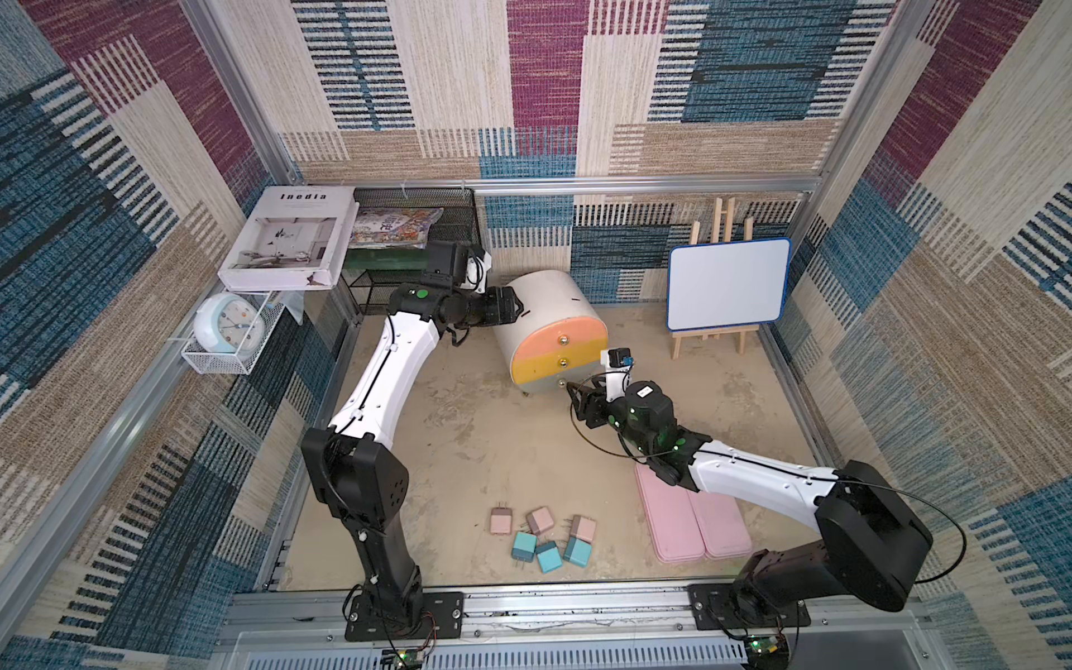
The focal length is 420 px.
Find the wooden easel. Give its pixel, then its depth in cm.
(678, 336), 107.8 cm
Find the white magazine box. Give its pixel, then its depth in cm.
(302, 234), 77.2 cm
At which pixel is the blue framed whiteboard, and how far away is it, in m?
(710, 285), 1.030 m
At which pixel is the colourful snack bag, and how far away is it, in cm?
(373, 228), 85.7 cm
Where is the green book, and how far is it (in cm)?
(373, 259), 97.3 cm
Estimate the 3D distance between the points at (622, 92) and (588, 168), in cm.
16.6
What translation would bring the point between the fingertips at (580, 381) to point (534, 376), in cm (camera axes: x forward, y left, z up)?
10.3, 9.3, 0.3
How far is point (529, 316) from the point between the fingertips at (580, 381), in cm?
17.2
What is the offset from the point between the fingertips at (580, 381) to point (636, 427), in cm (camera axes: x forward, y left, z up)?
-17.6, -7.2, -5.9
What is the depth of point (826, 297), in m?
0.988
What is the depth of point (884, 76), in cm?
78.5
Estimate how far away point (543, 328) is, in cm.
85.5
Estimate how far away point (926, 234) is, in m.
0.721
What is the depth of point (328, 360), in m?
1.133
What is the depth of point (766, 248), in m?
1.025
